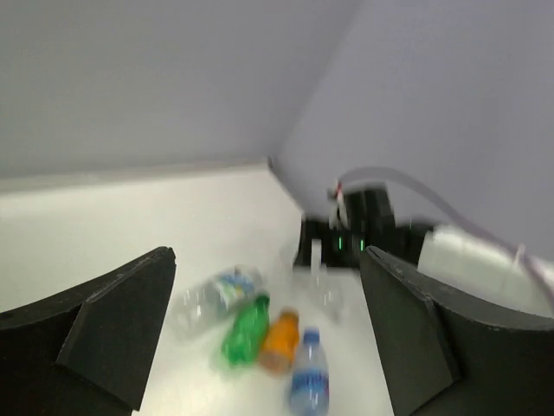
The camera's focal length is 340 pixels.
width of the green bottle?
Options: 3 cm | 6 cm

6 cm

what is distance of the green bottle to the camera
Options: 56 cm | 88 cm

56 cm

